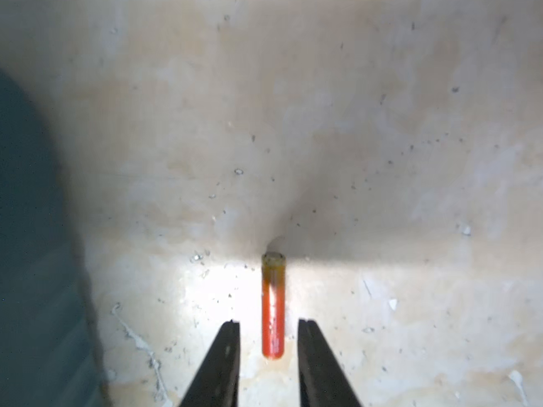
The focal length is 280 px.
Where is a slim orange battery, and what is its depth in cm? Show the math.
Location: (274, 262)
Endpoints: (272, 359), (274, 252)
Size in the image = √((274 - 272)² + (359 - 252)²) = 107 px
Actual size ≈ 4.4 cm
Distance = focal length × actual size / size in the image = 280 × 4.4 / 107 = 11.5 cm
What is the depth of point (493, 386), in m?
0.132
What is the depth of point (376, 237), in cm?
12.1
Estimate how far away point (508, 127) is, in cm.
11.4
